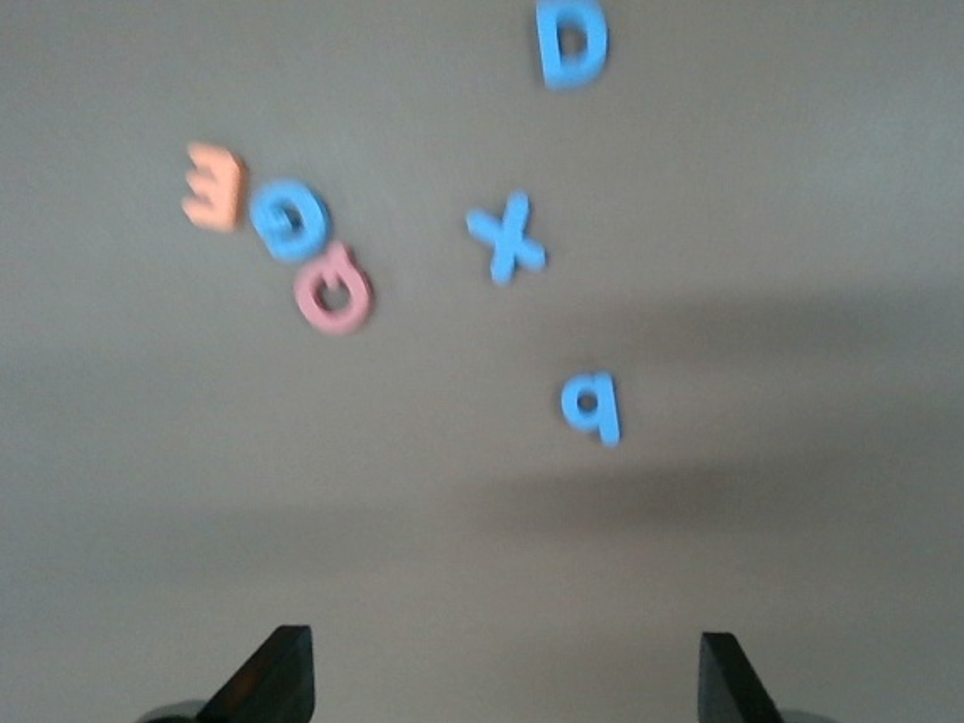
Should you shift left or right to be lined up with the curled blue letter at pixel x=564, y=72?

That's right.

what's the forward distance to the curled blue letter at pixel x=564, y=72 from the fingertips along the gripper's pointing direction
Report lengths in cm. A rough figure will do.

13 cm forward.

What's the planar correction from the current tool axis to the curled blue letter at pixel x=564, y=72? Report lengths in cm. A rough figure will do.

Move 2 cm right and 20 cm up.

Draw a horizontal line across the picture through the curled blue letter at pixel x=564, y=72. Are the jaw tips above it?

No.

